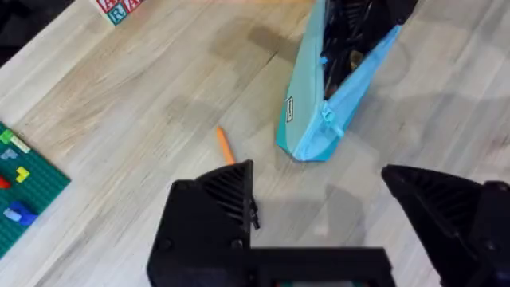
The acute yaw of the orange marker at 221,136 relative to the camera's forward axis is 22°.
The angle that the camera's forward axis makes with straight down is 16°.
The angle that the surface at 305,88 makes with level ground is 68°.
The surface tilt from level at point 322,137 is 63°.
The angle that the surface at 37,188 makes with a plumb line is 87°.
